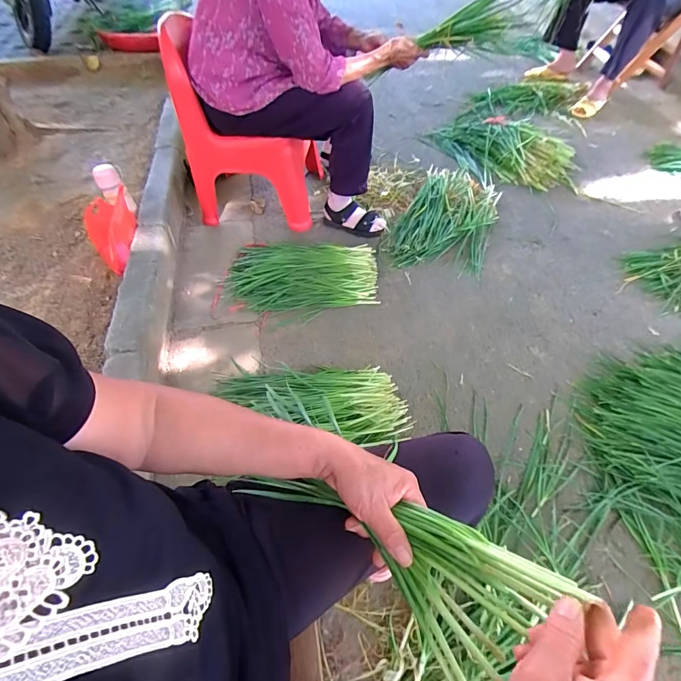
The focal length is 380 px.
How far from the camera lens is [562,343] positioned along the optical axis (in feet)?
3.470

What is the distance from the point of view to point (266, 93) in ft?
3.478

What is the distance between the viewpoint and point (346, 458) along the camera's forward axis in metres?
0.366

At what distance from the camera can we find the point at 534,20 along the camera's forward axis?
6.439 feet

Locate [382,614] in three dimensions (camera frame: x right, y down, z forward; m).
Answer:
(0.078, 0.507, 0.704)

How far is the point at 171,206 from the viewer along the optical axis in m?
1.360

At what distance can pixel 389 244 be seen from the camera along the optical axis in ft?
4.251

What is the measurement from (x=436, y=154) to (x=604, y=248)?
79.7cm

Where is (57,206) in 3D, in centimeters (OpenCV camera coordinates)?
(-112.8, -53.6, 152.7)

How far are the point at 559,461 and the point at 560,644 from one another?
71.8 cm

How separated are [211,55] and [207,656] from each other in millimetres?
1361

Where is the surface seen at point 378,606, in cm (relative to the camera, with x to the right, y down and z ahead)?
(7.0, 49.7, 71.2)

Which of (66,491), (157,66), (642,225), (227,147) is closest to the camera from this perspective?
(66,491)

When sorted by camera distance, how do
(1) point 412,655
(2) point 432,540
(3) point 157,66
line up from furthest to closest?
(3) point 157,66, (1) point 412,655, (2) point 432,540

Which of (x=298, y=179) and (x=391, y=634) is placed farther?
(x=298, y=179)

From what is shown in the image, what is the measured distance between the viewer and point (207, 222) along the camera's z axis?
1.392m

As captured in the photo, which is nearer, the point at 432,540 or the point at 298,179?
the point at 432,540

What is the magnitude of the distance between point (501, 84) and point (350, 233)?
1.499 m

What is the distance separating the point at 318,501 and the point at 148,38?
273.7 cm

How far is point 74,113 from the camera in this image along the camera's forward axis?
2.142 metres

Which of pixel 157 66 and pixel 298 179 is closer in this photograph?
pixel 298 179

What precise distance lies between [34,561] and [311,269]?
1.037 meters

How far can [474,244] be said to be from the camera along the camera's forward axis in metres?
1.269
